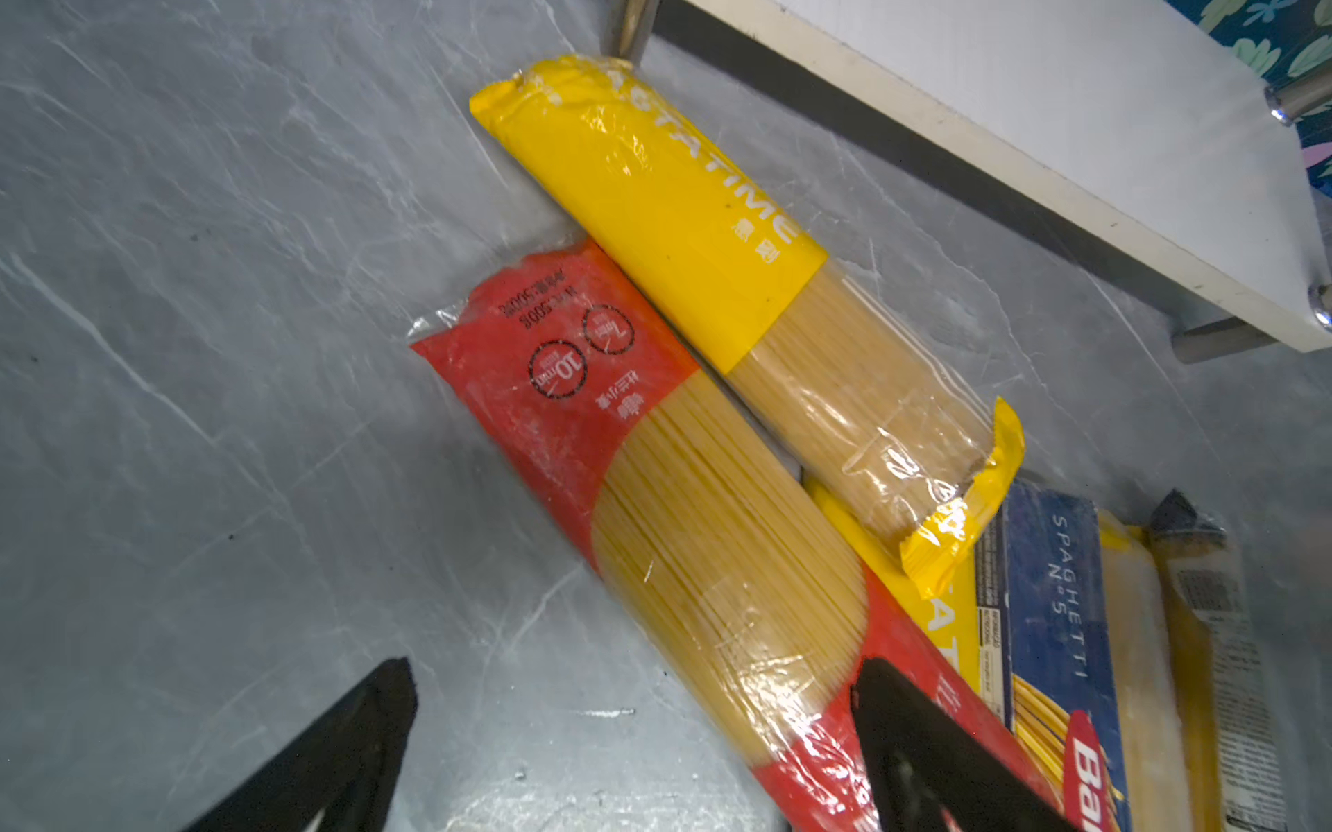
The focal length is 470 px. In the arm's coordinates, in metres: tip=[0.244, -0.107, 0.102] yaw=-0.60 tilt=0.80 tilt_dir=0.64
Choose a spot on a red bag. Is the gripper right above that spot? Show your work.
Red bag: at (685, 532)
Going straight down, the gripper lands at: (557, 630)
Gap right in the picture ~ 0.037 m
Gap up in the picture ~ 0.033 m
Picture right, in the arm's axes = (cos(yaw), sin(yaw)) = (cos(-0.60), sin(-0.60)) = (0.825, -0.565)
Picture up, in the arm's axes = (-sin(yaw), cos(yaw)) = (0.565, 0.825)
Move = gap right * picture right + gap up * picture up = 0.037 * (0.825, -0.565) + 0.033 * (0.565, 0.825) = (0.049, 0.006) m
Target = tip + move = (0.244, -0.107) + (0.049, 0.006) = (0.293, -0.101) m
Length of the move = sqrt(0.049**2 + 0.006**2) = 0.049 m
Lined up (within 0.02 m)? 0.049 >= 0.02, so no
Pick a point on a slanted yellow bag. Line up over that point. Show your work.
Slanted yellow bag: at (685, 215)
Going straight down, the gripper lands at: (557, 630)
Gap right in the picture ~ 0.038 m
Gap up in the picture ~ 0.151 m
Picture right, in the arm's axes = (cos(yaw), sin(yaw)) = (cos(-0.60), sin(-0.60)) = (0.825, -0.565)
Picture up, in the arm's axes = (-sin(yaw), cos(yaw)) = (0.565, 0.825)
Move = gap right * picture right + gap up * picture up = 0.038 * (0.825, -0.565) + 0.151 * (0.565, 0.825) = (0.117, 0.103) m
Target = tip + move = (0.244, -0.107) + (0.117, 0.103) = (0.361, -0.004) m
Length of the move = sqrt(0.117**2 + 0.103**2) = 0.156 m
Lined up before the move (within 0.02 m)? 0.156 >= 0.02, so no
